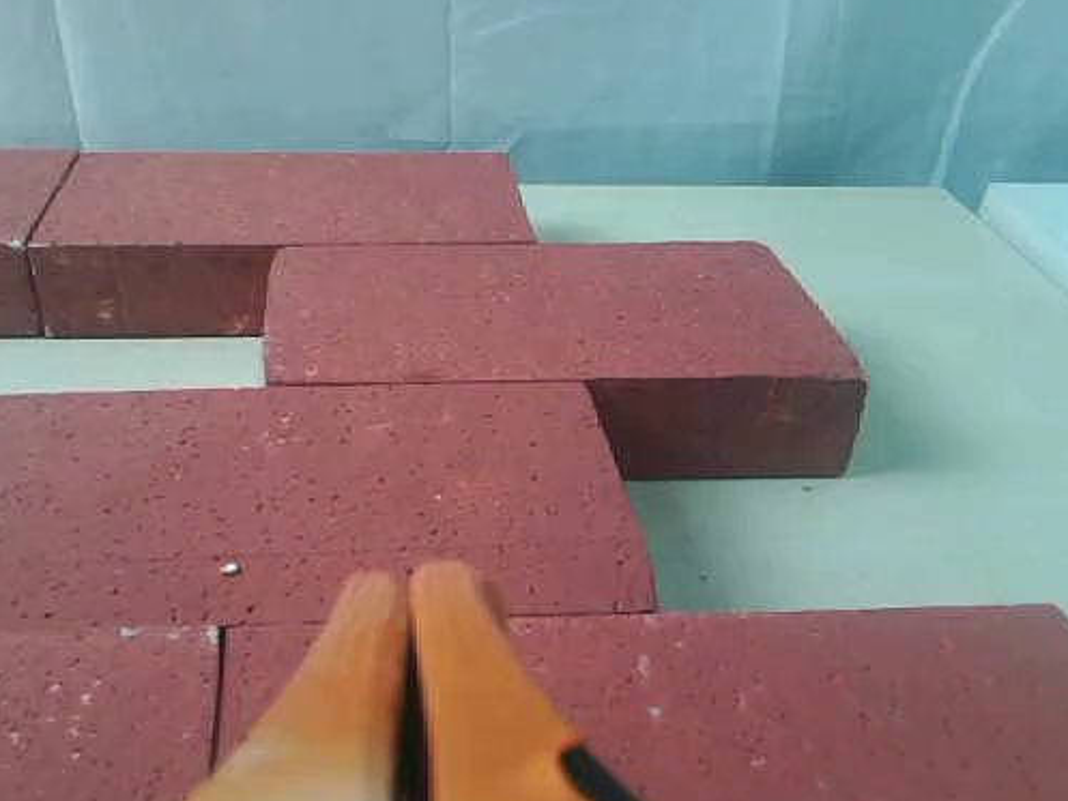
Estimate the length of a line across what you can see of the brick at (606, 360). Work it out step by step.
Actual span ≈ 22.8 cm
Endpoints: (267, 366), (853, 357)
Span in pixels = √((853 − 267)² + (366 − 357)²) = 586 px
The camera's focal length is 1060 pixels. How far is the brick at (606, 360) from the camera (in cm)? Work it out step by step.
Depth = focal length × actual span ÷ span in pixels = 1060 × 22.8 ÷ 586 = 41.2 cm
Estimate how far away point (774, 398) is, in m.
0.409
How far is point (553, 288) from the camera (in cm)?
45.9
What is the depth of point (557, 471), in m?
0.351
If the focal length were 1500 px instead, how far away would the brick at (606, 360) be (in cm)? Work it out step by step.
Depth = focal length × actual span ÷ span in pixels = 1500 × 22.8 ÷ 586 = 58.4 cm
